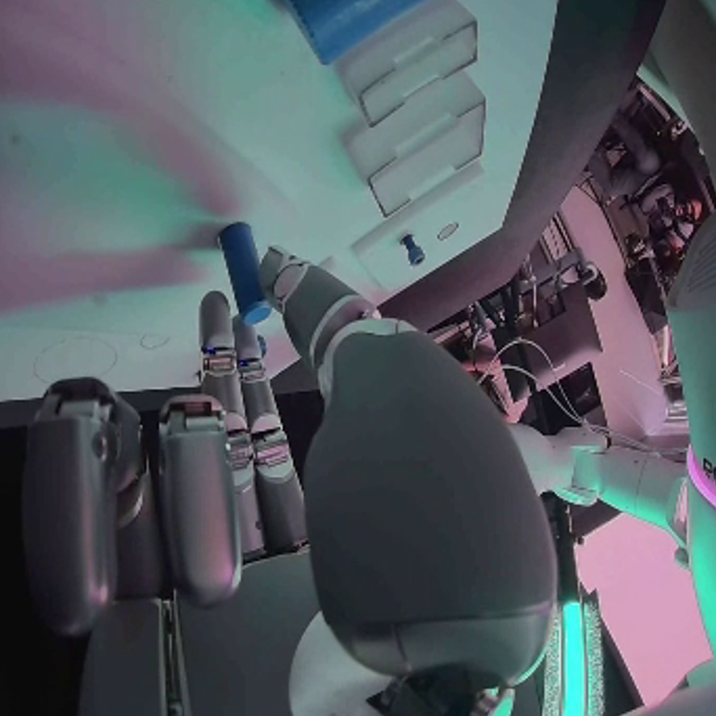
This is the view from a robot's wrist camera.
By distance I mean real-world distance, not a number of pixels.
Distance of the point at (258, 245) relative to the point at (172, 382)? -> 18.1 cm
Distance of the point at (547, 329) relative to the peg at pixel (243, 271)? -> 166.0 cm
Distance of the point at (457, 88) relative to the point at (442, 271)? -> 29.0 cm
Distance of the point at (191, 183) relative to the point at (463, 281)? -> 46.6 cm
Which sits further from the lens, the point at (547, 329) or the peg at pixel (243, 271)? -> the point at (547, 329)
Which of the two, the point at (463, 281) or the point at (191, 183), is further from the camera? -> the point at (463, 281)
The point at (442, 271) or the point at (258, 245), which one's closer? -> the point at (258, 245)
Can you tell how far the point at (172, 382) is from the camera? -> 25.5 cm
